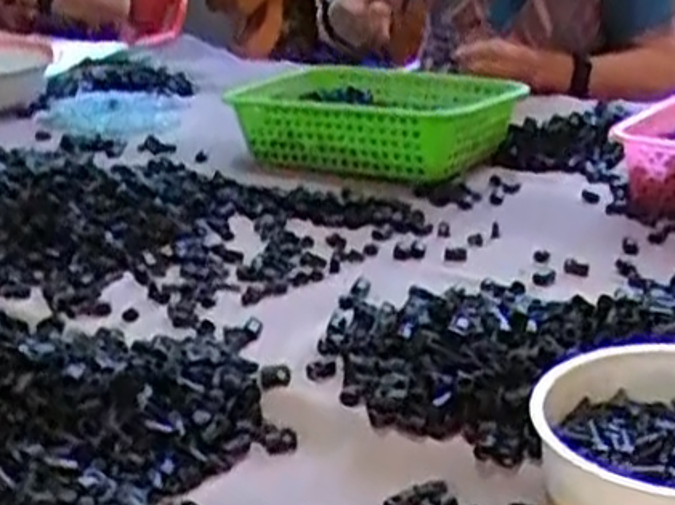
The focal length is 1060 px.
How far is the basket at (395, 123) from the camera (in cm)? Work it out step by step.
Edge pixels: (222, 99), (510, 121)
True span ~ 31.9 cm
Span in the image = sqrt((510 - 222)**2 + (121 - 99)**2) = 289 px
Distance from the camera = focal length * true span / span in the image = 1060 * 31.9 / 289 = 117.0 cm
